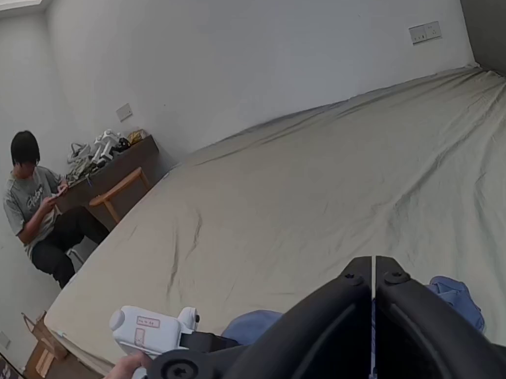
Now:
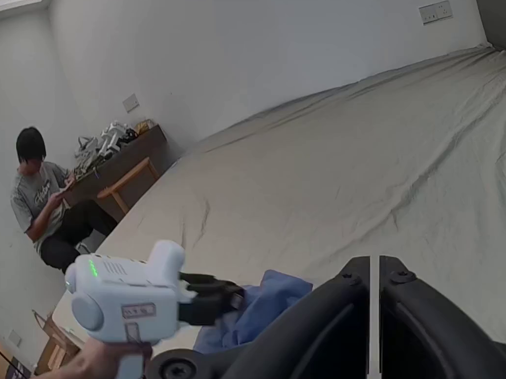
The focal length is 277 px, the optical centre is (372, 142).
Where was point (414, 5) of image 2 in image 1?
[404, 25]
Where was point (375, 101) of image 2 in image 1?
[363, 120]
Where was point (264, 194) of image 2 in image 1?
[255, 208]
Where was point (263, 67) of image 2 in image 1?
[255, 83]
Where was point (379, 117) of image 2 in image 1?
[367, 137]
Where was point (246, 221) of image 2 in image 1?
[237, 234]
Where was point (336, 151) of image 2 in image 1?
[324, 169]
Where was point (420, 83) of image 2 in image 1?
[407, 103]
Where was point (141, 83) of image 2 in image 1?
[135, 93]
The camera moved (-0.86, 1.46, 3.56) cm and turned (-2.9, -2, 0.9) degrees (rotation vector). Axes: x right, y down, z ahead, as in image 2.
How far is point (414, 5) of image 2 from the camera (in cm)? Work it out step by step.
Same point in image 1: (404, 25)
Lens distortion: too large to triangulate
Depth by eye ~ 138.7 cm
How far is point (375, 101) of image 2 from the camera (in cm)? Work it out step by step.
Same point in image 1: (363, 120)
Lens distortion: small
Without the rotation = (363, 120) rotated by (2.9, 2, -0.9) degrees = (372, 106)
Parallax in y = 106 - 101 = 5 px, too small to triangulate
Depth by eye ~ 112.3 cm
